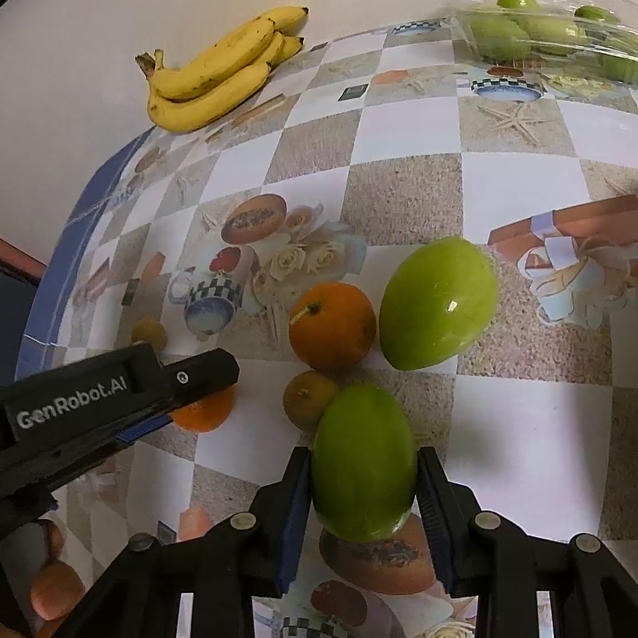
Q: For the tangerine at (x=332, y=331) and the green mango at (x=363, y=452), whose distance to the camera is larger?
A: The tangerine, it's more distant.
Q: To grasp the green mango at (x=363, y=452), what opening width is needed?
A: Maybe 35 millimeters.
